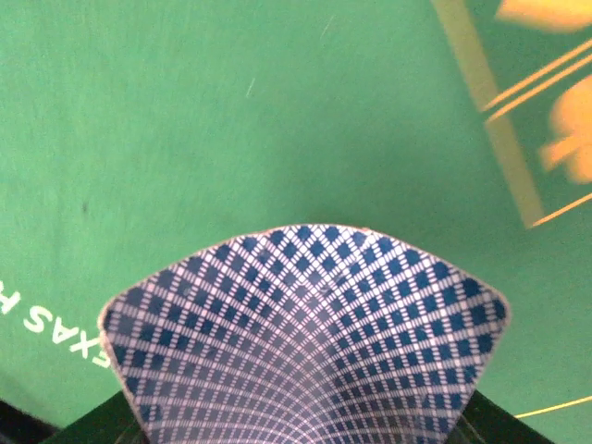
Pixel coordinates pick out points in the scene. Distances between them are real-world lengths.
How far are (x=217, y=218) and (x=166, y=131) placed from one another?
0.030m

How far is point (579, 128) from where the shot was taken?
0.106 m

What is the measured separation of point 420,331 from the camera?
60mm

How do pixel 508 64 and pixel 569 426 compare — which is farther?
pixel 569 426

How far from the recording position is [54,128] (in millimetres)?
99

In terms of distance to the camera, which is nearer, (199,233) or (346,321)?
(346,321)

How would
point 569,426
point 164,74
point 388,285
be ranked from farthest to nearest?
point 569,426 > point 164,74 > point 388,285

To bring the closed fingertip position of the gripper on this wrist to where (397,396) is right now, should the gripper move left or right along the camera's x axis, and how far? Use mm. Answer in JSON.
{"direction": "right", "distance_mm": 17}

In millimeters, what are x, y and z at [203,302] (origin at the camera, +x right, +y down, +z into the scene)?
(-15, 14, 61)

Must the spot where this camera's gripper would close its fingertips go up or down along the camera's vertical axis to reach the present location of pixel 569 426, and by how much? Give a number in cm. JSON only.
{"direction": "down", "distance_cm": 5.9}

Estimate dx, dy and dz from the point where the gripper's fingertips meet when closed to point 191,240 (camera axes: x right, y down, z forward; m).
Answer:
(-0.034, -0.029, 0.021)

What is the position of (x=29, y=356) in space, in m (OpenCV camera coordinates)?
(-0.099, 0.050, 0.133)

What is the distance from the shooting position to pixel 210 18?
0.090 metres

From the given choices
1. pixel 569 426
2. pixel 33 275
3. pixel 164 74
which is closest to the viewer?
pixel 164 74

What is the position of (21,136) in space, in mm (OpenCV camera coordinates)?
(-76, -24, 100)

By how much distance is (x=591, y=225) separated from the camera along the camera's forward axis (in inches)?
4.70

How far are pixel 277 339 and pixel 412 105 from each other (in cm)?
7.4

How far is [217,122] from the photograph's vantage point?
101 mm

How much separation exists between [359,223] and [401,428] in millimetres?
65

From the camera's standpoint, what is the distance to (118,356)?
5.3 cm

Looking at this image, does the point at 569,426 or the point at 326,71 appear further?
the point at 569,426

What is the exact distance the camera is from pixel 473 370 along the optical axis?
56mm

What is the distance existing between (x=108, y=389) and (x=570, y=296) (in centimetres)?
18.0

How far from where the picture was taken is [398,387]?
65mm

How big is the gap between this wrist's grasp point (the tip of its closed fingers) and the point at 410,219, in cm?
5.4

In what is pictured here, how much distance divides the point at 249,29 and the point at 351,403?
0.091m

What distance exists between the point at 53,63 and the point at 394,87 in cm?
9.1
